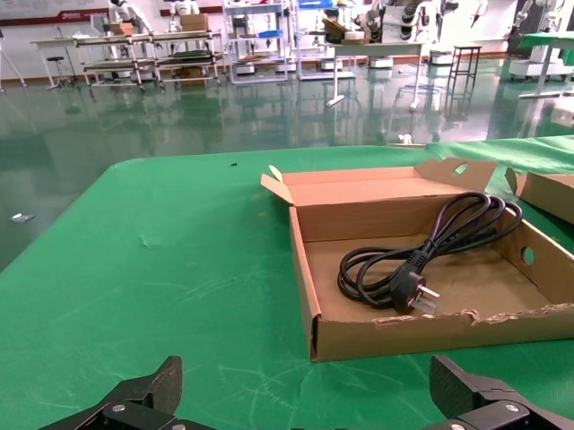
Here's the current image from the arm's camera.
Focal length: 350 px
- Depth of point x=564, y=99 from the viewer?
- It's roughly 351.8 centimetres from the lens.
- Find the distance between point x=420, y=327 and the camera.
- Approximately 28.1 centimetres.
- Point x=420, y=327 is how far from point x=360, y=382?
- I'd say 6.5 centimetres.
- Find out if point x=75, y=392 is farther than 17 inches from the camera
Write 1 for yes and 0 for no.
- 0
